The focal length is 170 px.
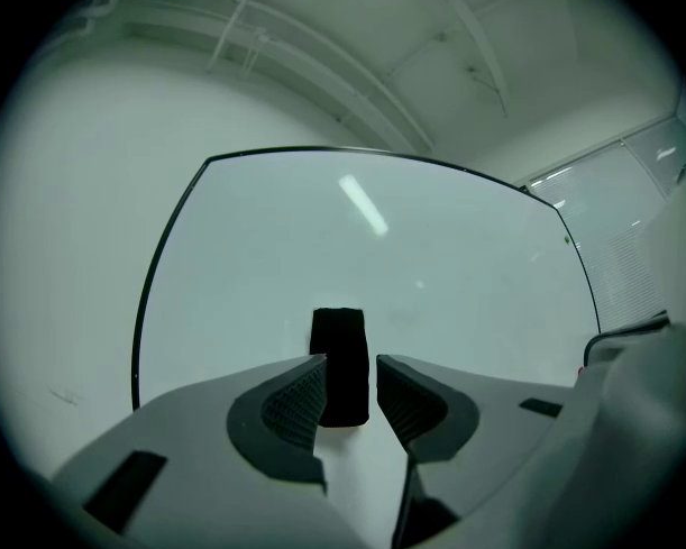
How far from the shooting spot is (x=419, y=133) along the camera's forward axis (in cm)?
160.8

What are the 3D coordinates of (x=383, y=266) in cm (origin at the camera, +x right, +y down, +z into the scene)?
(5.3, -1.0, 21.6)

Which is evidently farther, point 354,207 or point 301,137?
point 301,137

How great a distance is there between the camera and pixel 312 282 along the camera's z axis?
20.2 centimetres

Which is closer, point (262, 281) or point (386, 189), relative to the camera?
point (262, 281)

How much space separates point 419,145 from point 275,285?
2566 mm

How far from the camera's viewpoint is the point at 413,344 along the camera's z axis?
0.182 m

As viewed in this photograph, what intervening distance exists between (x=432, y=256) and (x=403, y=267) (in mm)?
54

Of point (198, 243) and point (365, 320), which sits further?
point (198, 243)

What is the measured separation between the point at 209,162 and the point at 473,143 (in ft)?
8.113

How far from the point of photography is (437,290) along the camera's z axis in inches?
8.22

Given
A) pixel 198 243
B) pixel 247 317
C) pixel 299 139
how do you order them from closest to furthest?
1. pixel 247 317
2. pixel 198 243
3. pixel 299 139

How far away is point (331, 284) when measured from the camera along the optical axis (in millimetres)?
202

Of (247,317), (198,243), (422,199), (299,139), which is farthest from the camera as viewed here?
(299,139)

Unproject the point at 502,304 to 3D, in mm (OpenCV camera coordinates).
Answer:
(252, 49, 205)

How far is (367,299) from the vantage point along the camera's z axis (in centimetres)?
19.9

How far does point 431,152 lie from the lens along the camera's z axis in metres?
1.809

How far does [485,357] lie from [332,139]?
1854 mm

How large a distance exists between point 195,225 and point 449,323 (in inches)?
15.89

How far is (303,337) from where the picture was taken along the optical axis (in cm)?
17.8

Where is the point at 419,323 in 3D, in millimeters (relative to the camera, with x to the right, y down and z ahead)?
(93, 61, 191)

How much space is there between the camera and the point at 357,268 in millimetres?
212

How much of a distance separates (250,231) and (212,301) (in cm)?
10.7
